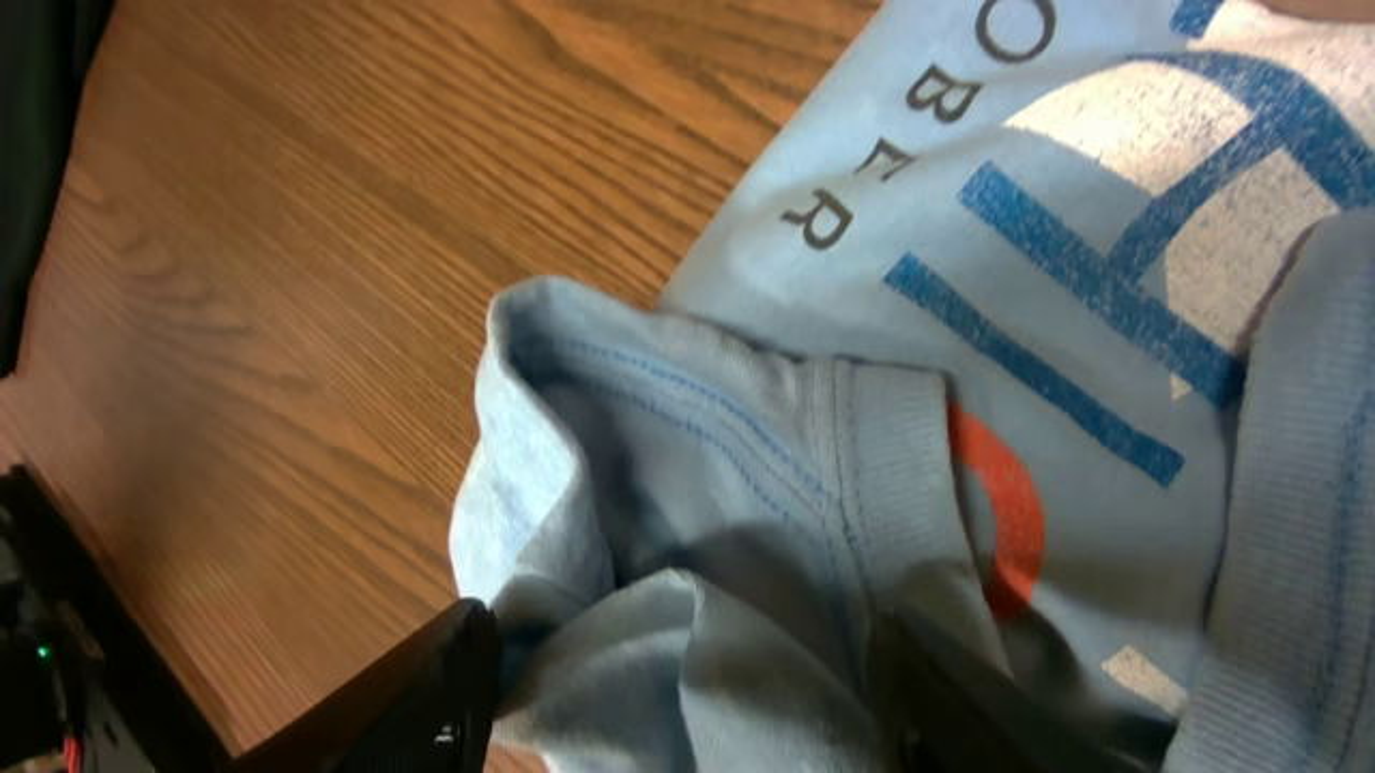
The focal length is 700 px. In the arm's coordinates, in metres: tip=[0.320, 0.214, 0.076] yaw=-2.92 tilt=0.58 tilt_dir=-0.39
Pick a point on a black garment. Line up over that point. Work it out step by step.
Black garment: at (46, 84)
Going straight down, the gripper lands at: (717, 607)
Error right in the picture: about -0.412 m
Error up in the picture: about 0.156 m
Picture right, in the arm's axes = (cos(yaw), sin(yaw)) = (cos(-2.92), sin(-2.92)) = (-0.976, -0.220)
Picture up, in the arm's axes = (-sin(yaw), cos(yaw)) = (0.220, -0.976)
Move = error right * picture right + error up * picture up = -0.412 * (-0.976, -0.220) + 0.156 * (0.220, -0.976) = (0.436, -0.062) m
Target = tip + move = (0.320, 0.214) + (0.436, -0.062) = (0.756, 0.152) m
Distance to move = sqrt(0.436^2 + (-0.062)^2) = 0.440 m
Lined up before moving (within 0.02 m)? 0.440 >= 0.02, so no
